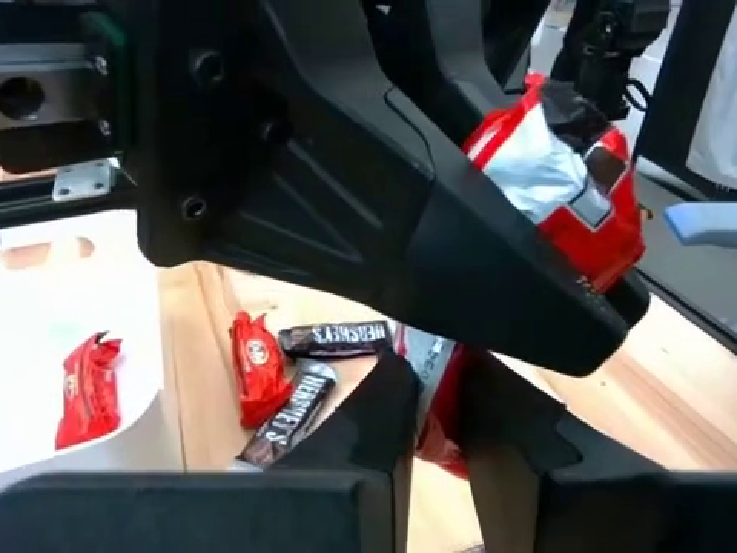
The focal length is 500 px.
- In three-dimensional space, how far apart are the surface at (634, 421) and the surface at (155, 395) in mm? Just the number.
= 268
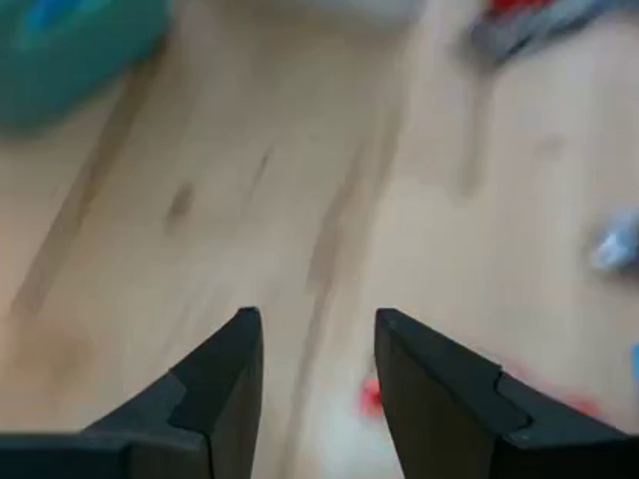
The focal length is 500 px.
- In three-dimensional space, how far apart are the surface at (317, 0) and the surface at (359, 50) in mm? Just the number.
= 35
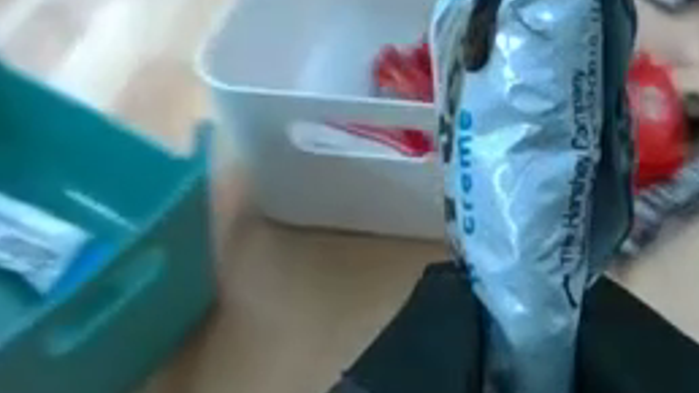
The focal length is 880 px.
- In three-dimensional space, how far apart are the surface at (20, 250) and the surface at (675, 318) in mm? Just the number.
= 266
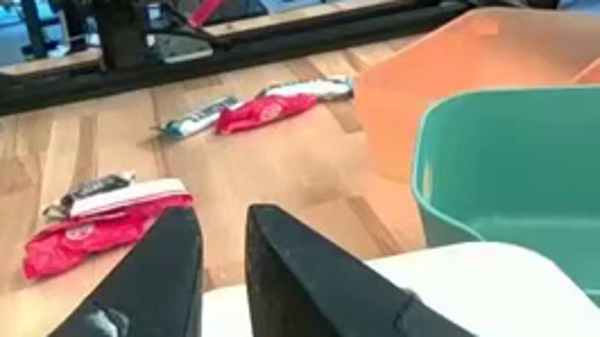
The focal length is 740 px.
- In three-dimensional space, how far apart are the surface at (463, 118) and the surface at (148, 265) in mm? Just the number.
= 356
